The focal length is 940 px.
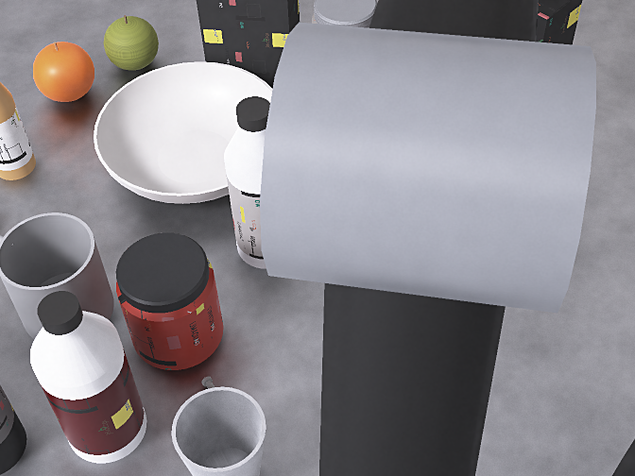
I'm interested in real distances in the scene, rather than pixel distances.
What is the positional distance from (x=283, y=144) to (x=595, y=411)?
609mm

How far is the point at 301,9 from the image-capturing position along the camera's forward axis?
3.830 ft

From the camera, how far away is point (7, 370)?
846mm

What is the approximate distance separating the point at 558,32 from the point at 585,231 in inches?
7.76

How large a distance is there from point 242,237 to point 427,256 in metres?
0.614

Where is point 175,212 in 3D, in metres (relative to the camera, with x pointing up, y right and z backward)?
(0.026, -0.145, -0.961)

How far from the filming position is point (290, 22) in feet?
3.261

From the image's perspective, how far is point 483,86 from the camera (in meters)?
0.275

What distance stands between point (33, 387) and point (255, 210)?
0.254 m

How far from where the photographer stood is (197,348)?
0.822 metres

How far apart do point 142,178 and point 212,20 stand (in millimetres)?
182

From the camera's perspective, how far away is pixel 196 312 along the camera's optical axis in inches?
30.90

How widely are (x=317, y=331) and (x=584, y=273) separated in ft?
0.847

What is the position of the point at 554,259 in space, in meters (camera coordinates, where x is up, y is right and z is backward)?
(-0.006, 0.068, -0.275)

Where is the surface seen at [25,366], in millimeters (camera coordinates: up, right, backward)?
(-117, -265, -848)

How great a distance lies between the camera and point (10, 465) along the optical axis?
782 mm

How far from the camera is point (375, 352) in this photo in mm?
323

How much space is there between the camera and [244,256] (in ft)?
2.991
